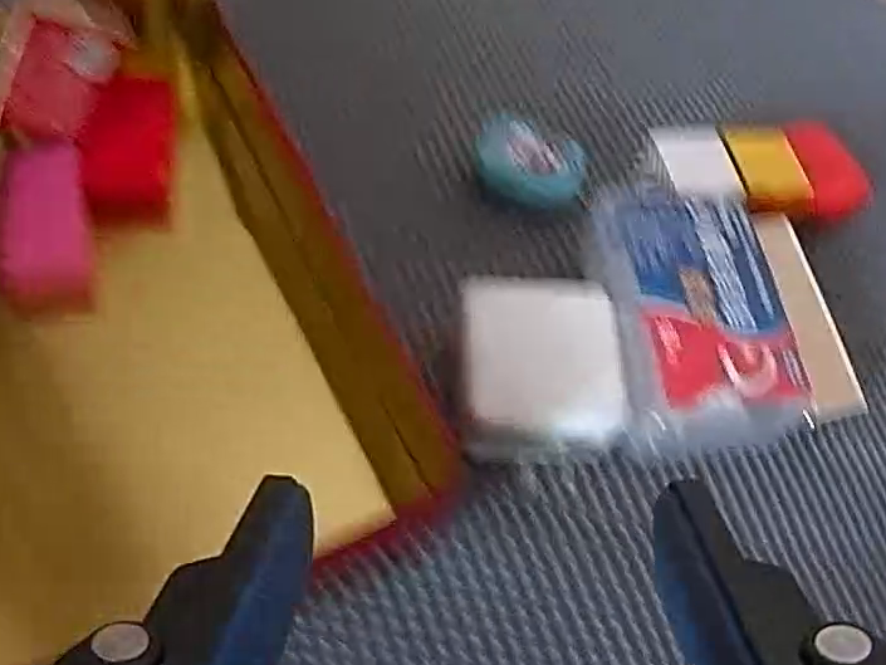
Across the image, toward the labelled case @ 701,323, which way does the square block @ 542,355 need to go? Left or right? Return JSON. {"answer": "right"}
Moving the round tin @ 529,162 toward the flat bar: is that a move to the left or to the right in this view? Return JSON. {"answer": "right"}
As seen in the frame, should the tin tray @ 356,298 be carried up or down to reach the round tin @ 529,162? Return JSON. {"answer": "up"}
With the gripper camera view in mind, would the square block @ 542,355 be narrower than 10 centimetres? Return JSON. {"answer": true}
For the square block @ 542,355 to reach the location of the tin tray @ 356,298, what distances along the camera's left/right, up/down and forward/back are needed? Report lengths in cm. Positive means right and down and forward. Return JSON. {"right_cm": -5.2, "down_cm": -1.7, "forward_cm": -1.1}
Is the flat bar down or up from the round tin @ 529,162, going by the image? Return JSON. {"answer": "down"}
